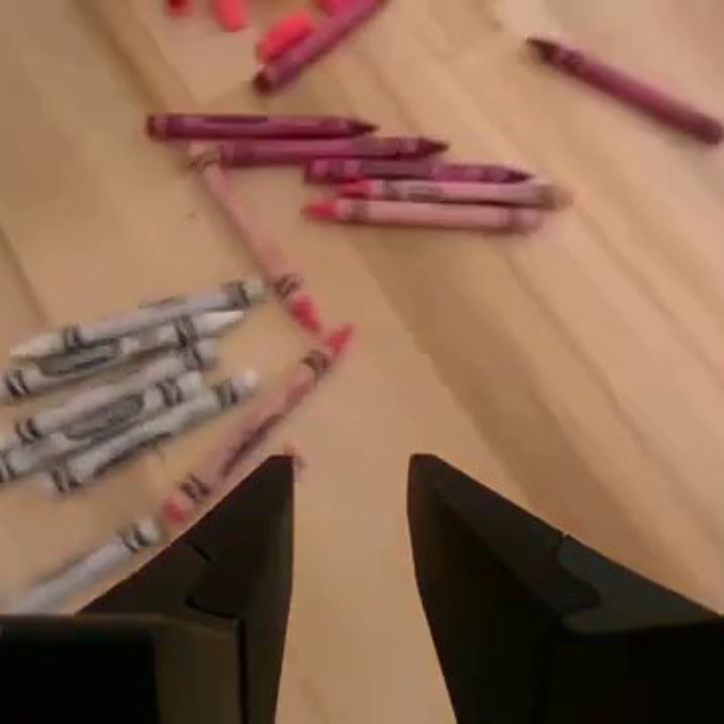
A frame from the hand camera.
**Question:** Which is positioned closer to the gripper's fingertips, the pink crayon at (336, 210) or the dark red crayon at (190, 127)?
**Answer:** The pink crayon.

**Question:** How do I get the dark red crayon at (190, 127) to the location of the pink-red crayon at (592, 71)? Answer in camera directions: left/right, up/down, forward/back.
**Answer:** 0.168 m to the right, 0.031 m up and 0.018 m forward.

